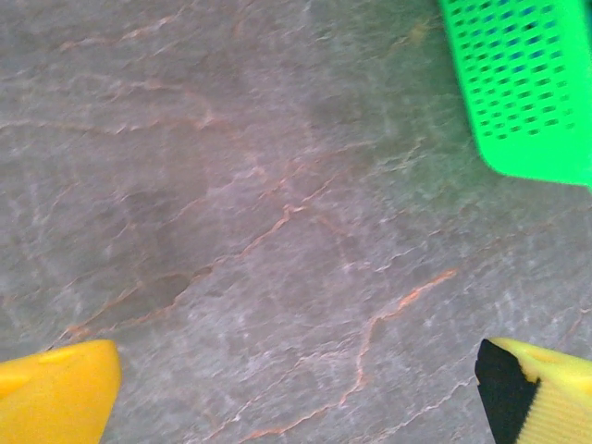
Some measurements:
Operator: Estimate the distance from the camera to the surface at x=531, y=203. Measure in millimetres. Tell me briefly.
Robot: Roughly 289 millimetres from the viewpoint.
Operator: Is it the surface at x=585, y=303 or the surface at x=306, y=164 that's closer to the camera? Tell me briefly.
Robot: Pretty sure it's the surface at x=306, y=164.
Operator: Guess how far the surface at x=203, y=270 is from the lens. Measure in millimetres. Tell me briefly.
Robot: It's roughly 196 millimetres from the lens.
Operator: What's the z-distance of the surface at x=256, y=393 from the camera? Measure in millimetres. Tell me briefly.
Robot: 209 millimetres or so.
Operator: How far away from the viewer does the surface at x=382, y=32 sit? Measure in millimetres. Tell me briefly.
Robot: The surface at x=382, y=32 sits about 232 millimetres away.
